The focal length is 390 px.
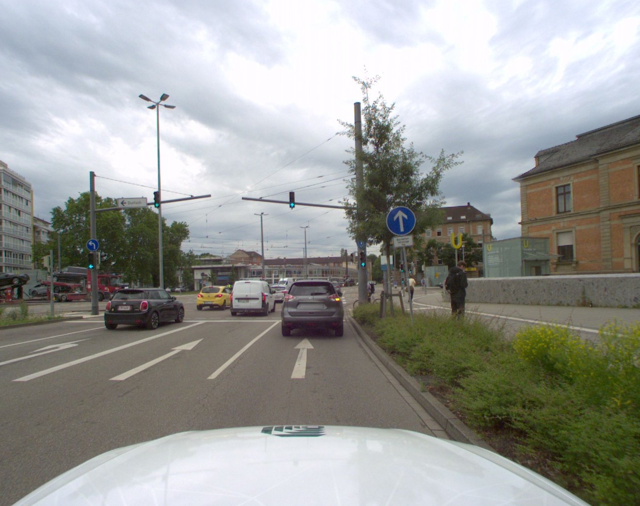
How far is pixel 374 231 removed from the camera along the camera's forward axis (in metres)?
11.0

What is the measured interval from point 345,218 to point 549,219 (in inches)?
1236

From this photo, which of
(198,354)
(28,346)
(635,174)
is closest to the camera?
(198,354)

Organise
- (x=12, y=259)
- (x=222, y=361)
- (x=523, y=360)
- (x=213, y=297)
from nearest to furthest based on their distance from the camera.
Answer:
1. (x=523, y=360)
2. (x=222, y=361)
3. (x=213, y=297)
4. (x=12, y=259)

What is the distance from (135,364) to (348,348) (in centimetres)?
466

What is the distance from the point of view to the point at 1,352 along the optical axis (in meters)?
8.10

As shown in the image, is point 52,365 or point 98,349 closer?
point 52,365

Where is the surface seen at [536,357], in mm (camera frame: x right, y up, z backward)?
(2000, -976, -3731)

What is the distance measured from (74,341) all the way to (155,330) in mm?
2893

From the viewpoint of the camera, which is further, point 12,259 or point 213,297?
point 12,259

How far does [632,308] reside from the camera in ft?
50.2

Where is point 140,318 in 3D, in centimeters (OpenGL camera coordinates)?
(-582, -208, -1179)

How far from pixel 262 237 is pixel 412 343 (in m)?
62.4

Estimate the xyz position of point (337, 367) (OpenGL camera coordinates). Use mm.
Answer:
(275, -2073, -6952)

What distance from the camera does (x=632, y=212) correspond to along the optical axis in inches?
1229

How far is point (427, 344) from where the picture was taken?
6.10 meters

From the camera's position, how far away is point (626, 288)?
52.3 feet

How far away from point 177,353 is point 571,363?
24.0ft

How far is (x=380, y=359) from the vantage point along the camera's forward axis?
7.64m

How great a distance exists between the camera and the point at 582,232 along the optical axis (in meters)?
34.9

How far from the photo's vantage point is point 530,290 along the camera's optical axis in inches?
778

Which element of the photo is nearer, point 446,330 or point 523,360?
point 523,360

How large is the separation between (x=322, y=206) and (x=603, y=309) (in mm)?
12490
